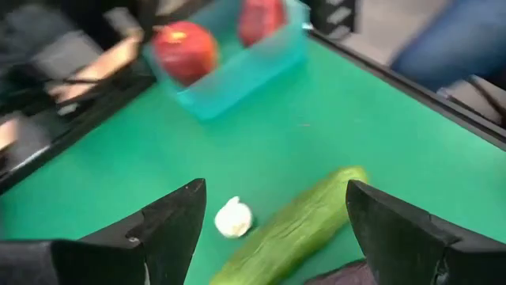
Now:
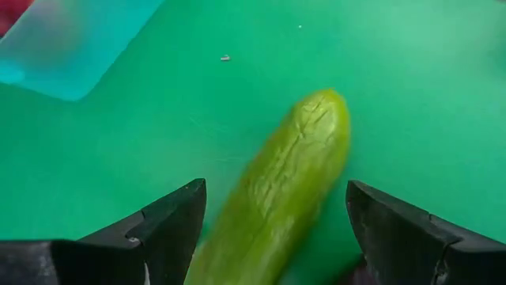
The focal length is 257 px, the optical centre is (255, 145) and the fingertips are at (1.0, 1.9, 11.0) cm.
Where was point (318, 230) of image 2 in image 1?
[326, 248]
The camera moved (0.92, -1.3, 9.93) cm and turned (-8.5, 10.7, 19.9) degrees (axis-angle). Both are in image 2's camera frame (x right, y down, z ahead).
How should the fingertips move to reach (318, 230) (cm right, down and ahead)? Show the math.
Same point in image 1: (326, 248)
Lens distortion: small
Corrected for the turn = (326, 248) rotated by (8.5, -10.7, -19.9) degrees = (297, 184)
Disparity in y = 184 - 230 = -46 px
Pixels from centre = 184 - 145 = 39 px
Depth = (focal length * move down - pixels from centre * move ahead) / disparity = (257 * (-1.3) - 39 * 9.93) / (-46) = (-334.1 - 387.27) / (-46) = -721.37 / (-46) = 15.7 cm
Right of the camera = (x - centre x) * depth / focal length = (318 - 255) * 15.7 / 257 = 3.8 cm
Down from the camera = (y - centre y) * depth / focal length = (230 - 145) * 15.7 / 257 = 5.2 cm
Offset = (right, down, depth) - fingertips = (3.8, 5.2, 15.7) - (1.0, 1.9, 11.0) = (2.8, 3.3, 4.7) cm
Between the fingers? no
